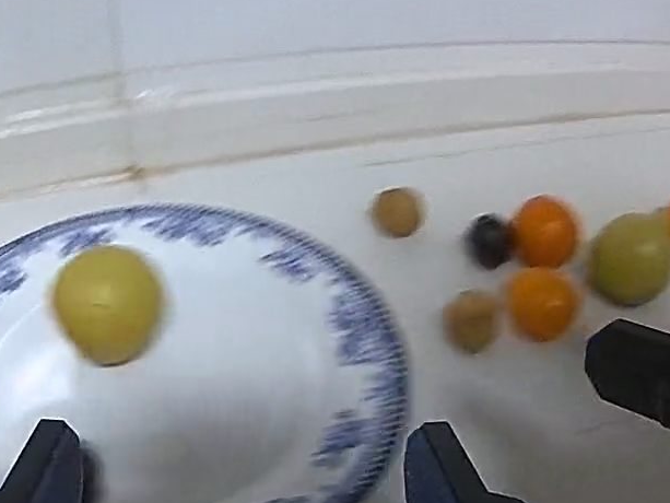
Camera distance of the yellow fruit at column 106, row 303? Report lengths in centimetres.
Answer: Somewhere near 27.1 centimetres.
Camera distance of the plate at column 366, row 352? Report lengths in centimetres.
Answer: Somewhere near 28.1 centimetres.
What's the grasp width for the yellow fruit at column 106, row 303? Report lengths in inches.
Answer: Probably around 1.9 inches.
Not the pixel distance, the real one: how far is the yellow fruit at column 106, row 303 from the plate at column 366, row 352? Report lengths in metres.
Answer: It's about 0.111 metres.
